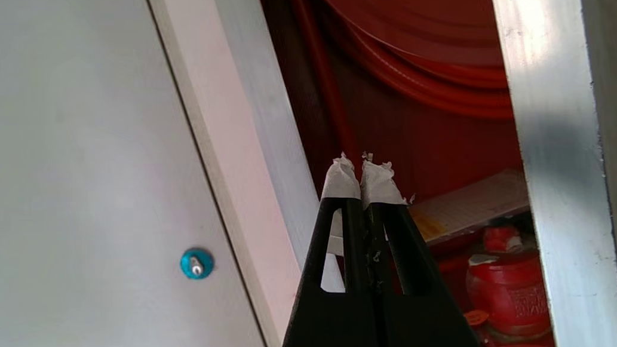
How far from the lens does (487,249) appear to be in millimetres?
456

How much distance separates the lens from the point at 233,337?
2.005 ft

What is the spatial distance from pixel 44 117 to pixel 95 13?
0.163 meters

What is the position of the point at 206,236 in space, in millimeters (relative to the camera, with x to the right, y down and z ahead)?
(-153, 96, 594)

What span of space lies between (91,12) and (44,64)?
0.322ft

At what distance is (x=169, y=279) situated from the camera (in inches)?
23.63

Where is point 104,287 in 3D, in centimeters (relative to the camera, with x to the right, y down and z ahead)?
(-31.1, 17.4, 60.1)

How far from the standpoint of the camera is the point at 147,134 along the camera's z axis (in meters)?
0.576

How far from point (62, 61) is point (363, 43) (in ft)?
1.384

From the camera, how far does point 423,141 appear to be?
52.1 centimetres

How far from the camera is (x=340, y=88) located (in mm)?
503

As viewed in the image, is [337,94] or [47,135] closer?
[337,94]

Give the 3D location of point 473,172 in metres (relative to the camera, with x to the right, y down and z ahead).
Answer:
(0.227, -0.002, 0.524)

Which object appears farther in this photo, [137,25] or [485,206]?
[137,25]

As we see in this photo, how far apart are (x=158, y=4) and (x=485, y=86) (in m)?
0.436

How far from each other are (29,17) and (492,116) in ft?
2.052

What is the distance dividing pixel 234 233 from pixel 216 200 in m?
0.057

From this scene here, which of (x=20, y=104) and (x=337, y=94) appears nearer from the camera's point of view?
(x=337, y=94)

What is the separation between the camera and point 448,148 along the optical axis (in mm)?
521

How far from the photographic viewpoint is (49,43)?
0.560 metres

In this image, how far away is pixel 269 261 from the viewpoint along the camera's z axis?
22.09 inches
